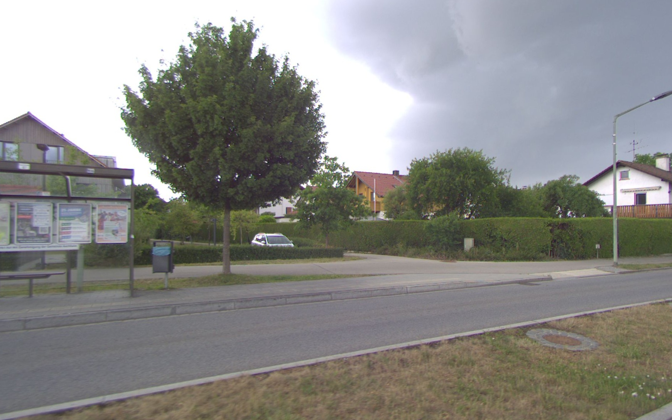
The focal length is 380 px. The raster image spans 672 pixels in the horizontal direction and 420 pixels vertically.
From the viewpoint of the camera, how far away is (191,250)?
16406 millimetres

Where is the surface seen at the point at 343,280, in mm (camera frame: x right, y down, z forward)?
(197, 1792, 9970)

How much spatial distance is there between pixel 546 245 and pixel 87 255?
19.6 metres

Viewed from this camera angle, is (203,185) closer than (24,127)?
Yes

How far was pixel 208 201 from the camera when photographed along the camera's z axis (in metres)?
11.0

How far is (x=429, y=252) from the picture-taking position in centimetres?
1958

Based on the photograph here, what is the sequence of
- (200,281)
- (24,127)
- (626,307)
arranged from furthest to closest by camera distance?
(24,127) → (200,281) → (626,307)

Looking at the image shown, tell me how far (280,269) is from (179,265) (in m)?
4.01

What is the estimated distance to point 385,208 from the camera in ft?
108

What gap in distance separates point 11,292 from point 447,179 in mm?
20033

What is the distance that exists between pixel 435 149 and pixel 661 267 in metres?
13.6

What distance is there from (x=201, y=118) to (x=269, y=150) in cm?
168

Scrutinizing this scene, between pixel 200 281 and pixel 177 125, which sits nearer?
pixel 177 125

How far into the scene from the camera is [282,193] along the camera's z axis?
1113cm

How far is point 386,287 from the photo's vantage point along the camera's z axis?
912 cm

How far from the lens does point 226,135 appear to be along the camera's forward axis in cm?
953

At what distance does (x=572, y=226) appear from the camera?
710 inches

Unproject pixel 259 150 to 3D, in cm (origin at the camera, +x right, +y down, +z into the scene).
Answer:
(-184, -138, 919)

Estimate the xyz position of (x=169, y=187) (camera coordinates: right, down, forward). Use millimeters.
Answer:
(-4578, -586, 10598)

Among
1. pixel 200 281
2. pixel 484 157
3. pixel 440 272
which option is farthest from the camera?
pixel 484 157

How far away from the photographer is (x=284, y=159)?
10.2 m

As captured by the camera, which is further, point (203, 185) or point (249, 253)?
point (249, 253)

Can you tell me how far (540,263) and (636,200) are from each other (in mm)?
35378
